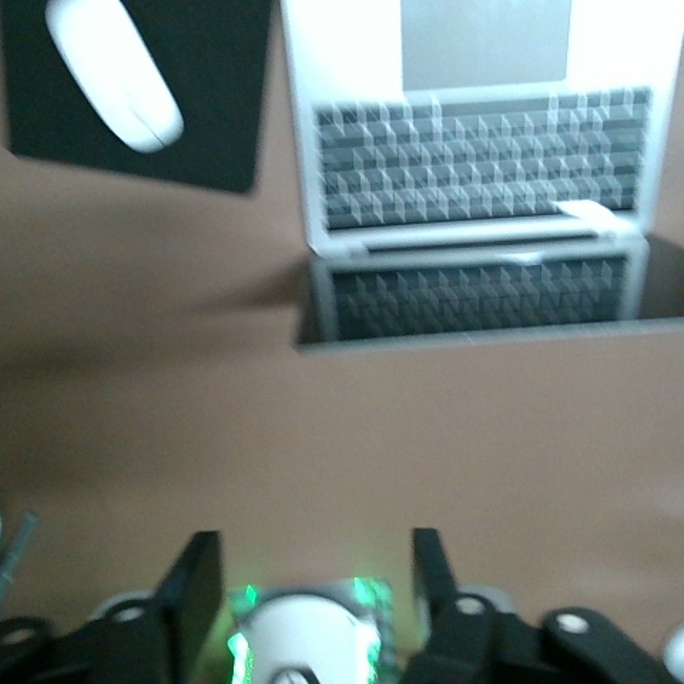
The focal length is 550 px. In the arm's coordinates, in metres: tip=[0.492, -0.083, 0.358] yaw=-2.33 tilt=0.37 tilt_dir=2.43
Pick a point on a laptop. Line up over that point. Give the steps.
Laptop: pixel (482, 136)
Going straight down, the gripper lands at: (330, 239)
Gap right in the image ≈ 0.127 m
Gap up in the image ≈ 0.083 m
Image right, in the arm's axes = (cos(yaw), sin(yaw)) = (cos(-2.33), sin(-2.33)) = (-0.688, -0.725)
Image up, in the arm's axes = (-sin(yaw), cos(yaw)) = (0.725, -0.688)
Move = gap right · image right + gap up · image up = 0.127 · (-0.688, -0.725) + 0.083 · (0.725, -0.688) = (-0.027, -0.149) m
New position = tip + move = (0.492, -0.083) + (-0.027, -0.149) = (0.465, -0.232) m
Distance to move = √((-0.027)² + (-0.149)²) = 0.151 m
Lined up already (within 0.02 m)? 0.151 ≥ 0.02, so no
